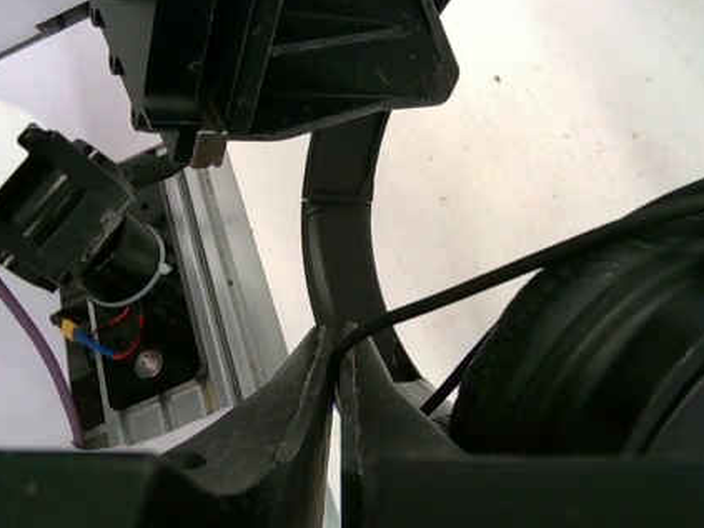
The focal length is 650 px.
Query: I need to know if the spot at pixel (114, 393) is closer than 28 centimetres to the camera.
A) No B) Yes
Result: A) No
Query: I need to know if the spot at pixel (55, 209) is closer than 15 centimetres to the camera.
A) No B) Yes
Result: A) No
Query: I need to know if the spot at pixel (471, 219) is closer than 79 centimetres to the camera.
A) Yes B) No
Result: A) Yes
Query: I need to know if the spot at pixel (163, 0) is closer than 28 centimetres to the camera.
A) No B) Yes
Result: B) Yes
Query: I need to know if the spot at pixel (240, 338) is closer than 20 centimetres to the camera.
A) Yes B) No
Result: B) No
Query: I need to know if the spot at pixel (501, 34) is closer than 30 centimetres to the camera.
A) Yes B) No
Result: B) No
